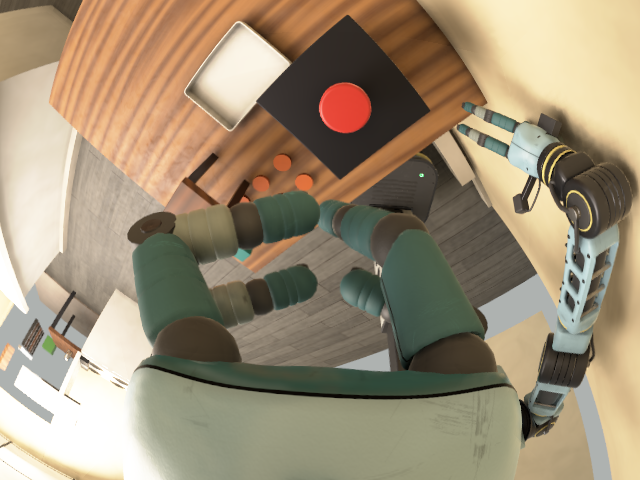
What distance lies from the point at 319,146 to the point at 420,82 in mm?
311

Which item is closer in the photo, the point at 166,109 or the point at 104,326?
the point at 166,109

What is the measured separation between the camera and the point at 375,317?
2368 millimetres

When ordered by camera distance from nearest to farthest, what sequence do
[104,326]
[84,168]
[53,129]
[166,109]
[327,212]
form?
1. [327,212]
2. [166,109]
3. [53,129]
4. [84,168]
5. [104,326]

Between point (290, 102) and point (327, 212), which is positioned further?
point (290, 102)

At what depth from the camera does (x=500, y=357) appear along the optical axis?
238.5 centimetres

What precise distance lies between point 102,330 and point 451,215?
3482mm

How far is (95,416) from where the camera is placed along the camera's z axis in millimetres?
2181

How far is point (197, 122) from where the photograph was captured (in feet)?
1.755

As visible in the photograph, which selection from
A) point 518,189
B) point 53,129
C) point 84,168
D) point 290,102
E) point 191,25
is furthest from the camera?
point 84,168

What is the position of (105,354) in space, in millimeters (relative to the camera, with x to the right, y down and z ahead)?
(-2287, 1221, 1996)

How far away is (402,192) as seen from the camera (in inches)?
49.64

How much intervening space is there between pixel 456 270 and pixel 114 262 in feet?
10.577

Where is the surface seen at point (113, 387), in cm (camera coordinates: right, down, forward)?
(-305.9, 218.5, 266.2)

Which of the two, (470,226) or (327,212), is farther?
(470,226)

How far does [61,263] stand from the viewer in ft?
7.681

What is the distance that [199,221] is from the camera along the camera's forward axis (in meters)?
0.074

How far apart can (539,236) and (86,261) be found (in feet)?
12.361

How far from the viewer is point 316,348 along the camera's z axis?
2828mm

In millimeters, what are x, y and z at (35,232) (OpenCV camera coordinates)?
(-2457, -65, 1343)

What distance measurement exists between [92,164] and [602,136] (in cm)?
249.0

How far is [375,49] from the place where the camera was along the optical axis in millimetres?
251

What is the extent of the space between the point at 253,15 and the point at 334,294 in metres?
2.021
